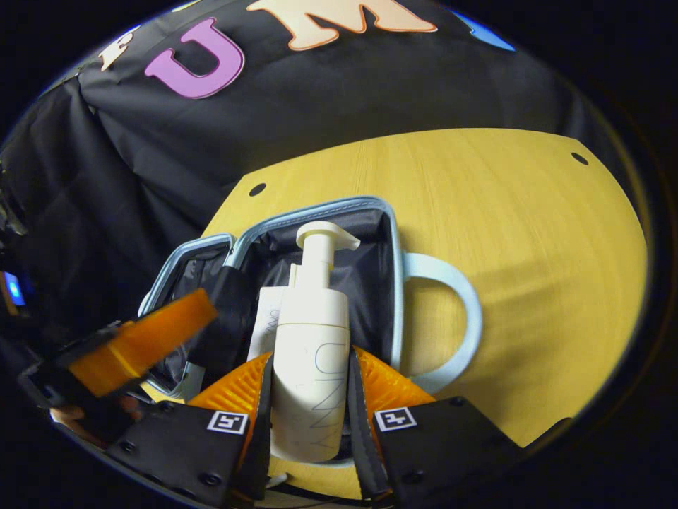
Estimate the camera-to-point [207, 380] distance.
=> 21.6 centimeters.
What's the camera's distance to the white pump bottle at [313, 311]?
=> 12.1 centimeters.
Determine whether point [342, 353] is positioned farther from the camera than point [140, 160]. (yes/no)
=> No.
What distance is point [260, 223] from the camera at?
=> 33.3 centimeters.
